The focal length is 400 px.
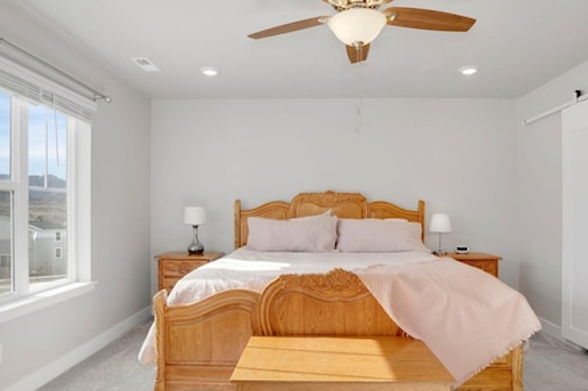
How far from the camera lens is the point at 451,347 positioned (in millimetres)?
2035

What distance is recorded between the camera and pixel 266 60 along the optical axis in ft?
11.0

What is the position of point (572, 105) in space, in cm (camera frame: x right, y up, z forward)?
(238, 75, 346)

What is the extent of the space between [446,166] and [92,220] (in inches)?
141

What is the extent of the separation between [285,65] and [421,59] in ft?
3.65

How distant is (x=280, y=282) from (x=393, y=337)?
664 mm

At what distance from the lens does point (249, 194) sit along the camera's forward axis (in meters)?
4.45

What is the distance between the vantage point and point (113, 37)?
9.69 feet

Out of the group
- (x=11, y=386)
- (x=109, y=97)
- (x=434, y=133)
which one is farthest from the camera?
(x=434, y=133)

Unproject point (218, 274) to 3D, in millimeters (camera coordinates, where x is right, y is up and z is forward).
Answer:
(-456, -485, 2370)

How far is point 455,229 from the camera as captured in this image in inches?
172

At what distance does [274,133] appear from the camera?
14.8 ft

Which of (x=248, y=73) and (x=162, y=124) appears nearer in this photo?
(x=248, y=73)

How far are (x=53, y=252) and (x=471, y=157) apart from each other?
162 inches

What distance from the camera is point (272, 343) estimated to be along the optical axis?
193 cm

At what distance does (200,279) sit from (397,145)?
2.91 metres

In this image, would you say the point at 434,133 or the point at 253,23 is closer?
the point at 253,23

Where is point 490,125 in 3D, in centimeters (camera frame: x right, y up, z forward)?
(216, 75, 444)

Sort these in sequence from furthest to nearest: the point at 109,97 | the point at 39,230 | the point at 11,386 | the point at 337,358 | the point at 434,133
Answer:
the point at 434,133 → the point at 109,97 → the point at 39,230 → the point at 11,386 → the point at 337,358

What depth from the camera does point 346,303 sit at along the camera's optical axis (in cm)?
210

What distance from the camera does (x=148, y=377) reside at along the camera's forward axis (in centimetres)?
266

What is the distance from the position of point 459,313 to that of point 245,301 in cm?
117

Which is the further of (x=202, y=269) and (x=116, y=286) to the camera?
(x=116, y=286)
